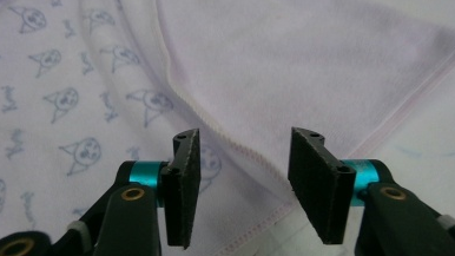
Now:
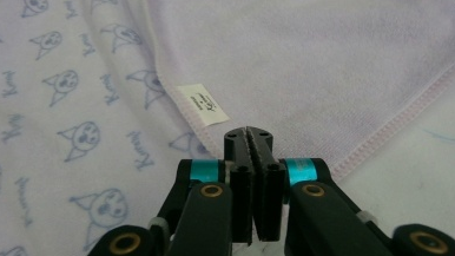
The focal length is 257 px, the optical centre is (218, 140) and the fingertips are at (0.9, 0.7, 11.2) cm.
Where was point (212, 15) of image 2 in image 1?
[205, 38]
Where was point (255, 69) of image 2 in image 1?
[246, 89]
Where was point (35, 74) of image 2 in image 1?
[36, 91]
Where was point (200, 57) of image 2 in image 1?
[196, 77]
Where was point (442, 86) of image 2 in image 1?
[410, 107]
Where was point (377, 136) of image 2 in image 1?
[357, 152]
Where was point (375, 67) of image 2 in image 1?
[353, 89]
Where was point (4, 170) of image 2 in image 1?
[8, 185]
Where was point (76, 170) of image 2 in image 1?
[78, 184]
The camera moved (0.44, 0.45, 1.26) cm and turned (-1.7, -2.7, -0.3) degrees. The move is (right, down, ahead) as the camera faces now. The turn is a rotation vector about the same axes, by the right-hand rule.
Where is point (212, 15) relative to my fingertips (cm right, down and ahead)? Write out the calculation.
In image 1: (205, 38)
Lens distortion: small
With the camera's turn undone = (205, 38) rotated by (1.7, 2.7, 0.3) degrees = (218, 29)
Shift in y = 29 − 15 = 14 px
Pixels from centre = 29 − 140 = -111 px
Depth = (focal length × move down − pixels from centre × move ahead) ÷ shift = (257 × 0.45 − (-111) × 1.26) ÷ 14 = (115.65 − (-139.86)) ÷ 14 = 255.51 ÷ 14 = 18.3 cm
Right of the camera = (x − centre x) × depth ÷ focal length = (212 − 218) × 18.3 ÷ 257 = -0.4 cm
Down from the camera = (y − centre y) × depth ÷ focal length = (15 − 140) × 18.3 ÷ 257 = -8.9 cm
Offset = (right, down, depth) − fingertips = (-0.4, -8.9, 18.3) − (0.9, 0.7, 11.2) = (-1.3, -9.6, 7.1) cm
Between the fingers? no
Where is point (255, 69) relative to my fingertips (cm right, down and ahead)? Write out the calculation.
In image 1: (246, 89)
Lens distortion: small
With the camera's turn undone = (246, 89) rotated by (1.7, 2.7, 0.3) degrees = (259, 81)
Shift in y = 81 − 69 = 12 px
Pixels from centre = 81 − 140 = -59 px
Depth = (focal length × move down − pixels from centre × move ahead) ÷ shift = (257 × 0.45 − (-59) × 1.26) ÷ 12 = (115.65 − (-74.34)) ÷ 12 = 189.99 ÷ 12 = 15.8 cm
Right of the camera = (x − centre x) × depth ÷ focal length = (255 − 218) × 15.8 ÷ 257 = 2.3 cm
Down from the camera = (y − centre y) × depth ÷ focal length = (69 − 140) × 15.8 ÷ 257 = -4.4 cm
Offset = (right, down, depth) − fingertips = (2.3, -4.4, 15.8) − (0.9, 0.7, 11.2) = (1.4, -5.1, 4.6) cm
Between the fingers? no
